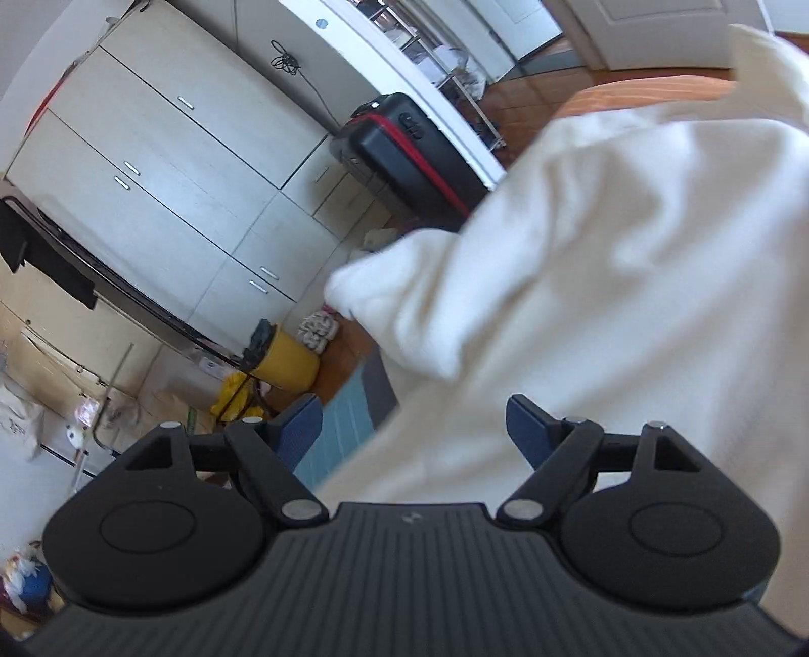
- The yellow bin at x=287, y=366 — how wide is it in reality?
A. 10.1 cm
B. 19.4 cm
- B
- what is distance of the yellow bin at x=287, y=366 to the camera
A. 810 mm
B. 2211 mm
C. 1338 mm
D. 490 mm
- C
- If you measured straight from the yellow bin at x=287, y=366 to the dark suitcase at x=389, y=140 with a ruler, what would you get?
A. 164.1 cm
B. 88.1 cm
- B
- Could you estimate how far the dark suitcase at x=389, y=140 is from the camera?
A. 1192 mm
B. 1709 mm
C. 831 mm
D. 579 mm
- C
